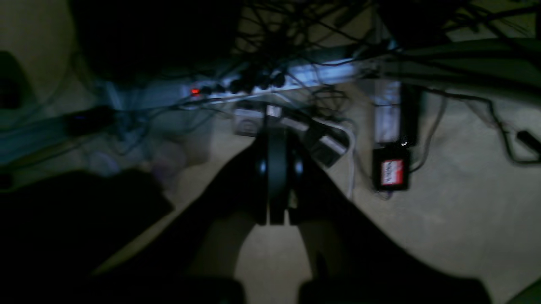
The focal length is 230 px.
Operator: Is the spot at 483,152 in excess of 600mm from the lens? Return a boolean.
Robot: false
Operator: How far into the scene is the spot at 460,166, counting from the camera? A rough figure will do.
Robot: 319mm
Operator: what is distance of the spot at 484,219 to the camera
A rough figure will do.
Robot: 345mm
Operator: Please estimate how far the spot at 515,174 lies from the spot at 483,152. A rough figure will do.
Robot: 61mm
